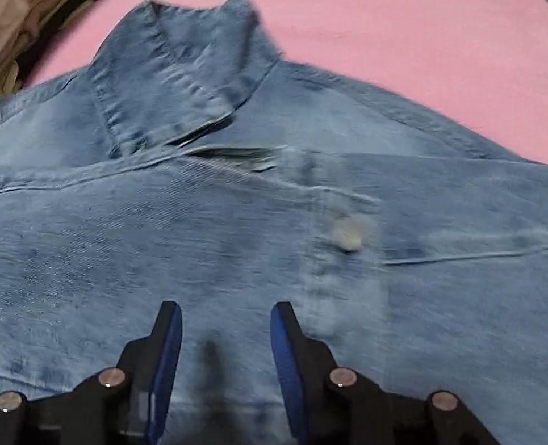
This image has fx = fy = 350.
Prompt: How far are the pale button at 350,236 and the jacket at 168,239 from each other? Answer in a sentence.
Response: The distance separating the pale button at 350,236 and the jacket at 168,239 is roughly 9.1 centimetres.

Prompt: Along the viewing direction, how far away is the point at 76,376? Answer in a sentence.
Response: From the lens, the point at 76,376 is about 13.2 centimetres away.

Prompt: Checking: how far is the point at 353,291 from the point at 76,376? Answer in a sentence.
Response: Going straight from the point at 353,291 to the point at 76,376 covers 13.8 centimetres.

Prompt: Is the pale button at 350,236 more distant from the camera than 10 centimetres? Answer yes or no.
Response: yes

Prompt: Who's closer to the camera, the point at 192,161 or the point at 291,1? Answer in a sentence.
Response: Weighing the point at 192,161 against the point at 291,1 for camera distance, the nearer is the point at 192,161.

